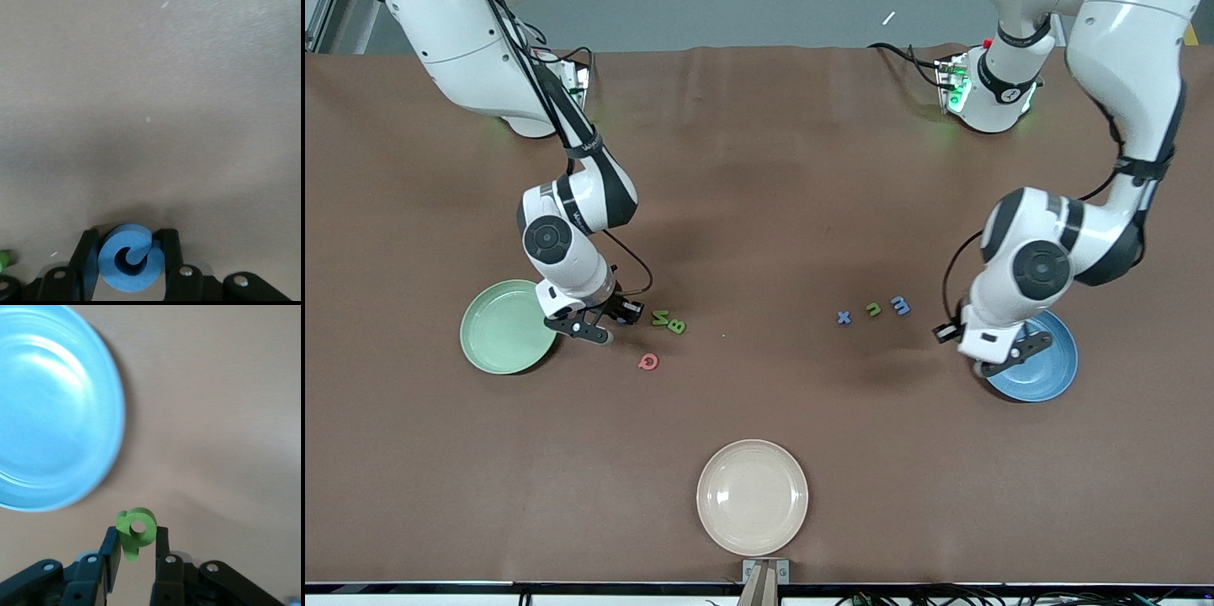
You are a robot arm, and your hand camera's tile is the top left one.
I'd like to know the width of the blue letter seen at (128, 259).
approximately 3.1 centimeters
